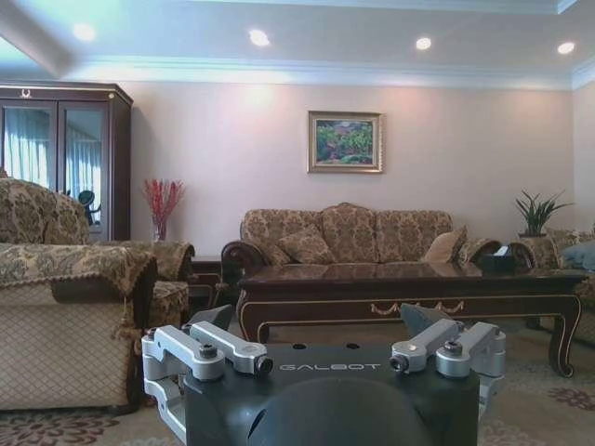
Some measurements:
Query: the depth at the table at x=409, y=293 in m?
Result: around 1.75 meters
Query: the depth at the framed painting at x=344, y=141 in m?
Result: around 3.89 meters
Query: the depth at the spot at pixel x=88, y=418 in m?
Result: around 1.43 meters
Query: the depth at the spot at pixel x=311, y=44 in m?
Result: around 3.50 meters
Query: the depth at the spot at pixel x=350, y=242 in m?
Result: around 3.54 meters
